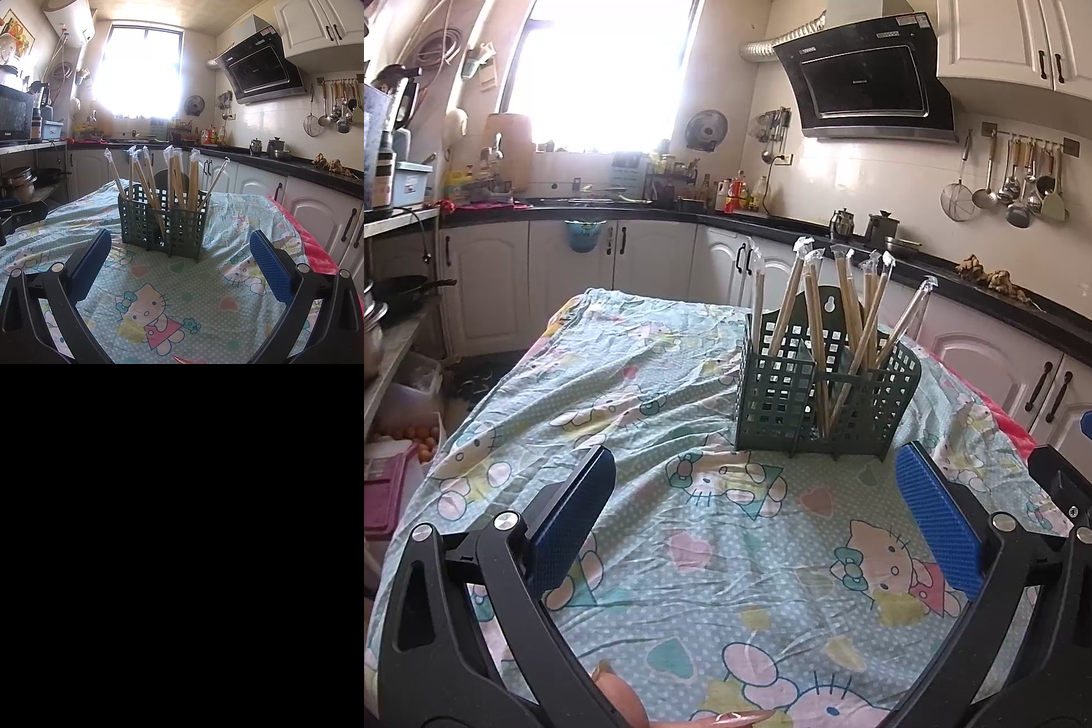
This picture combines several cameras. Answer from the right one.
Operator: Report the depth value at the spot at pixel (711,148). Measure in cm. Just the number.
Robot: 194.4
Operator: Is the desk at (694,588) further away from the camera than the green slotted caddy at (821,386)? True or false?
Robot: False.
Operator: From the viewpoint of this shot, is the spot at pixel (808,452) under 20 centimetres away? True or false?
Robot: False.
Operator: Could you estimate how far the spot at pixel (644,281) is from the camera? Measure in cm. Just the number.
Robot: 161.0
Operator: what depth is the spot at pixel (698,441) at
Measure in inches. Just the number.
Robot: 13.4
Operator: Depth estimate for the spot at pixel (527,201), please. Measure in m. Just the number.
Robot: 1.462
